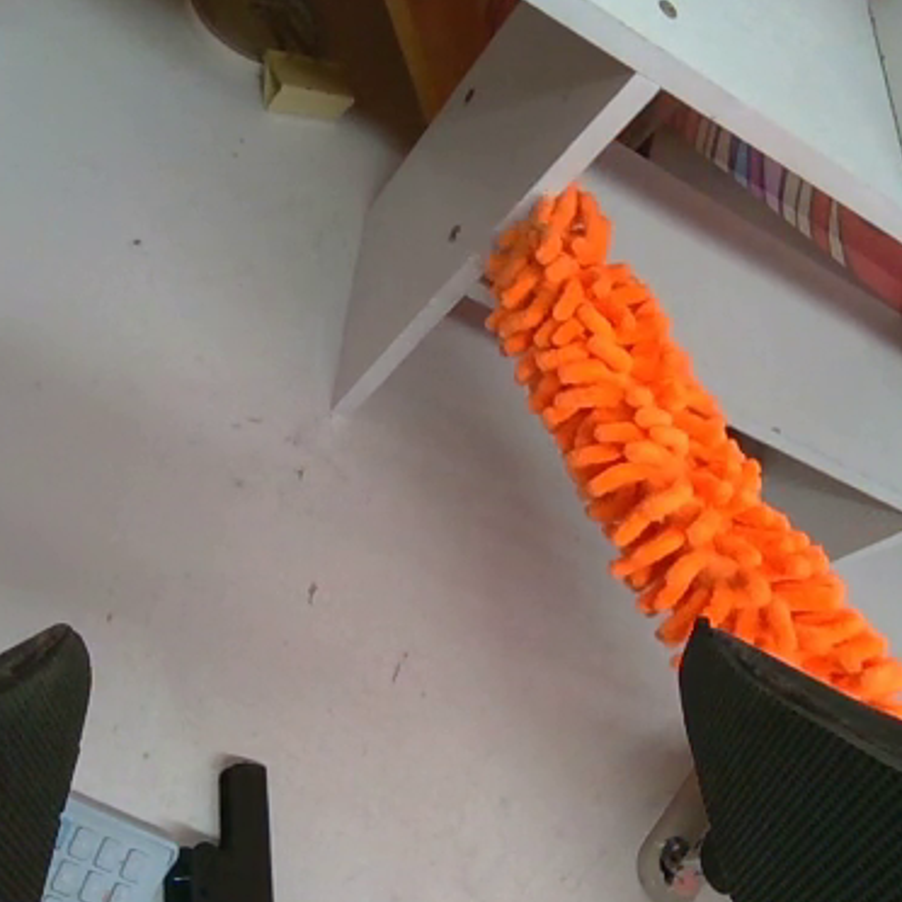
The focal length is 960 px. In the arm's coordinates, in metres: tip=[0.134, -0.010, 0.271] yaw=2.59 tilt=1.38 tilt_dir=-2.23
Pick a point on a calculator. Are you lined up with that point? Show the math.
Calculator: pixel (110, 869)
Spot straight below the gripper: (51, 862)
Gap right in the picture ≈ 0.019 m
Gap up in the picture ≈ -0.004 m
Picture right, in the arm's axes = (cos(yaw), sin(yaw)) = (cos(2.59), sin(2.59)) = (-0.852, 0.524)
Picture up, in the arm's axes = (-sin(yaw), cos(yaw)) = (-0.524, -0.852)
Move = gap right · picture right + gap up · picture up = 0.019 · (-0.852, 0.524) + (-0.004) · (-0.524, -0.852) = (-0.014, 0.013) m
Goal = tip + move = (0.134, -0.010) + (-0.014, 0.013) = (0.120, 0.003) m
Length of the move = √((-0.014)² + 0.013²) = 0.019 m
Lined up (within 0.02 m)? 0.019 < 0.02, so yes
